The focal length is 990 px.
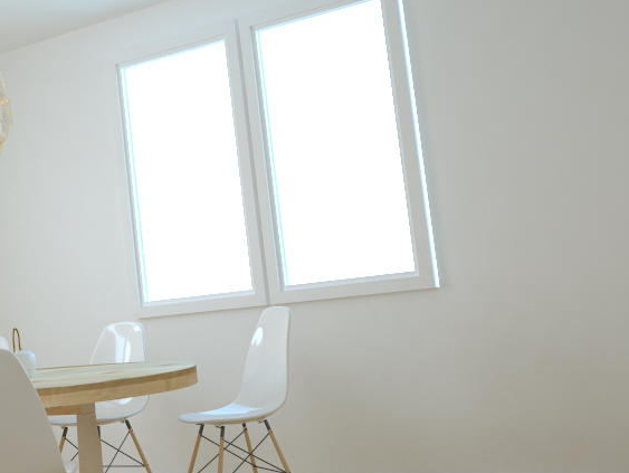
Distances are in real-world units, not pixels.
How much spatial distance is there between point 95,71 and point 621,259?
128 inches

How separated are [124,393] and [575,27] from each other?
8.63ft

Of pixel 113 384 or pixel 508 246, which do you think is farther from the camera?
pixel 508 246

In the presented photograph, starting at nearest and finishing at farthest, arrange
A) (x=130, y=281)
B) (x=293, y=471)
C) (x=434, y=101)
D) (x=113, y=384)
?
(x=113, y=384) < (x=434, y=101) < (x=293, y=471) < (x=130, y=281)

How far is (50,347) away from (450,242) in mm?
2708

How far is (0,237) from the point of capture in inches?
249

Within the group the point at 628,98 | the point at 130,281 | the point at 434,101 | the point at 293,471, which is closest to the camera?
the point at 628,98

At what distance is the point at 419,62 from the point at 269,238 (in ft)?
3.99

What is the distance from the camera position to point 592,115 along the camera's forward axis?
4.53 metres

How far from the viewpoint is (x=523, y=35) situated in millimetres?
4675

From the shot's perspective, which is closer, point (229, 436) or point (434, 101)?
point (434, 101)

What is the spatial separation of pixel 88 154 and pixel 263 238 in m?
1.38

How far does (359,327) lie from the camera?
5.10 m

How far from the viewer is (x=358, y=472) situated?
5115mm

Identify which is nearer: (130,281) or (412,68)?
(412,68)

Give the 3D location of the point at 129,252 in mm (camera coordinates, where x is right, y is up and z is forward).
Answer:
(-1088, -92, 5749)

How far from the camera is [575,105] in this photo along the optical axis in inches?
180

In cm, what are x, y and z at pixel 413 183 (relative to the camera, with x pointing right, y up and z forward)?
(48, 26, 490)

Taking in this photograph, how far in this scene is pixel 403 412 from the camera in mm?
4992

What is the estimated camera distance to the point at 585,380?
4572mm

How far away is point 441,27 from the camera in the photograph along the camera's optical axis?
487cm

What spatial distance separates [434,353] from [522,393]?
0.46 metres

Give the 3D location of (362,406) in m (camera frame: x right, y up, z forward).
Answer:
(0.24, -0.86, 5.10)
